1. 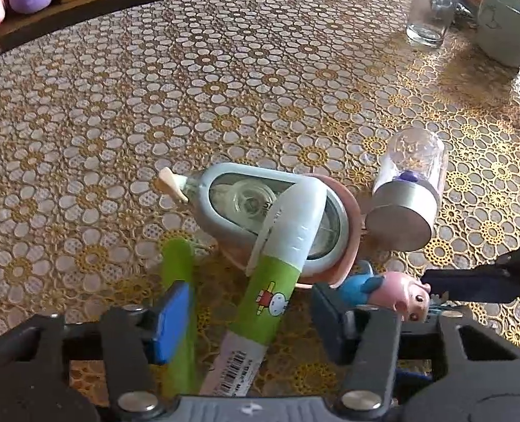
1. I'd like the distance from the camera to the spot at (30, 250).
approx. 197 mm
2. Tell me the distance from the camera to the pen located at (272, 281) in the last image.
approx. 153 mm
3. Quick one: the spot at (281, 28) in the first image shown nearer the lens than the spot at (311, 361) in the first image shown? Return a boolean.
false
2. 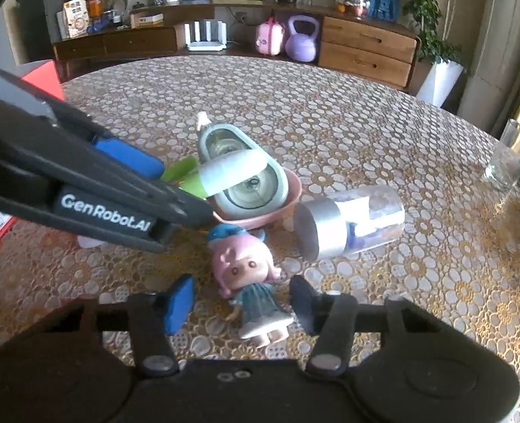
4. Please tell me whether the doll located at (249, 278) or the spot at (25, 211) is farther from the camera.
the doll located at (249, 278)
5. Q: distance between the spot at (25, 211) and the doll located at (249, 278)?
approx. 110 mm
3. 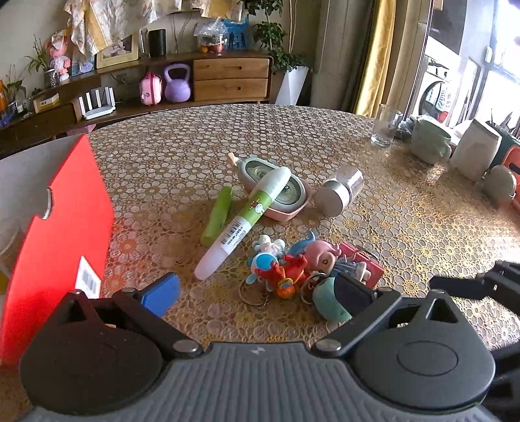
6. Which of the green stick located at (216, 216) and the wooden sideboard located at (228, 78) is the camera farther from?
the wooden sideboard
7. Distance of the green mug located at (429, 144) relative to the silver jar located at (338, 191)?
approx. 318 mm
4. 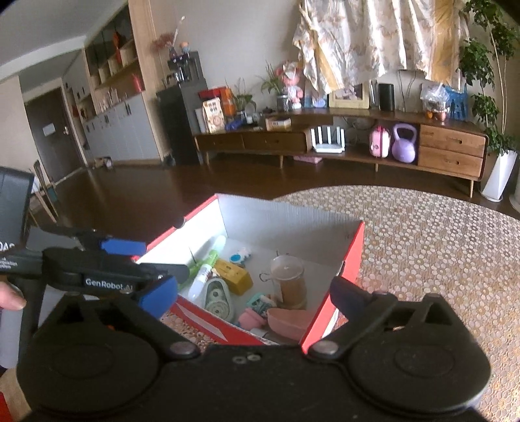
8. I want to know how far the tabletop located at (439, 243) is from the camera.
approx. 374 mm
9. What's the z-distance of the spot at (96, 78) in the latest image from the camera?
approx. 2896 mm
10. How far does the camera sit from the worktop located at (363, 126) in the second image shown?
approx. 314 mm
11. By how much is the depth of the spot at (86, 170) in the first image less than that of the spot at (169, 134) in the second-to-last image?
169 mm
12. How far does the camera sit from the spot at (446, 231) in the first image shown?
approx. 219 mm
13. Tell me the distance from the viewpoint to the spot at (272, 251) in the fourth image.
approx. 450 mm
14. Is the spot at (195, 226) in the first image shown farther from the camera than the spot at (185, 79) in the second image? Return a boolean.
false
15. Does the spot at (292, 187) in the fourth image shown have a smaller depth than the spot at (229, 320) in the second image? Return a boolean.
false
